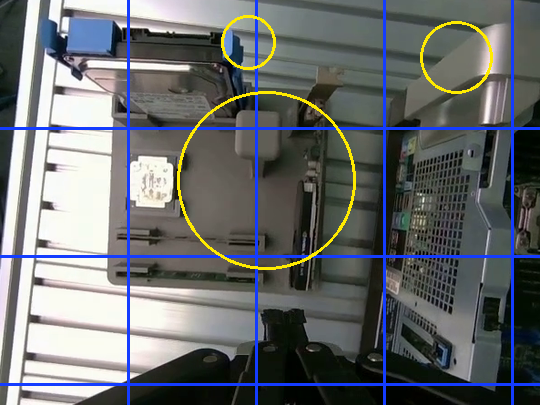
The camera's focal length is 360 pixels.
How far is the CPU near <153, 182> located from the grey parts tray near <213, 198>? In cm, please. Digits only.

6

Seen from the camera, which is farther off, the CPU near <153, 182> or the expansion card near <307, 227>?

CPU

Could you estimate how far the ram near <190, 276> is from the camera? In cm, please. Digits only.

35

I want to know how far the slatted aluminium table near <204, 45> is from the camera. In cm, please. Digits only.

22

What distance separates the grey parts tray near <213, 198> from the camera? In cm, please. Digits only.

36

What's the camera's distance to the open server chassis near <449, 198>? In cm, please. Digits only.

26

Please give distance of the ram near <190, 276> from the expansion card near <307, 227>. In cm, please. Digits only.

13

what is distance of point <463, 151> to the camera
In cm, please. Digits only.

22

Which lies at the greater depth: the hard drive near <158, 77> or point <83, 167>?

point <83, 167>

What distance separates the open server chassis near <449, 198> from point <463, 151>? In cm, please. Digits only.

4

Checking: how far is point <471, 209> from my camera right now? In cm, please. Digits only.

23

